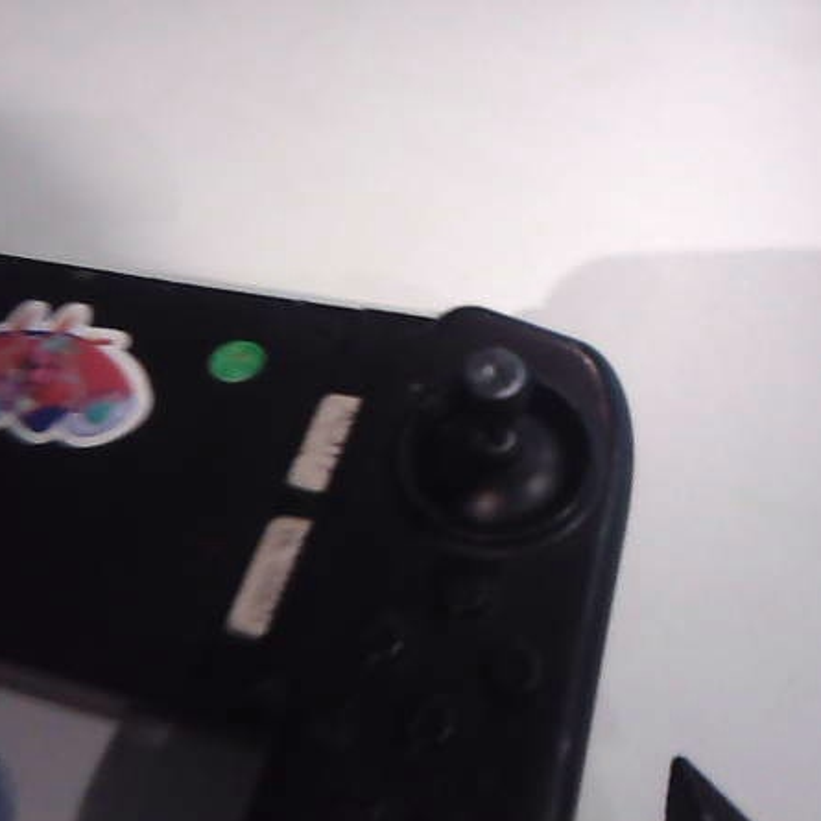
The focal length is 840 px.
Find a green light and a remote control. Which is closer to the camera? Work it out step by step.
Green light: pixel (238, 360), depth ≈ 15.2 cm
Remote control: pixel (323, 526), depth ≈ 12.8 cm
Compare the depths: 12.8 < 15.2
Closer to the camera: remote control
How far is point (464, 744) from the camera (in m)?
0.102
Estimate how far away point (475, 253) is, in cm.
19.9
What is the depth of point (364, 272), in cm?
19.9
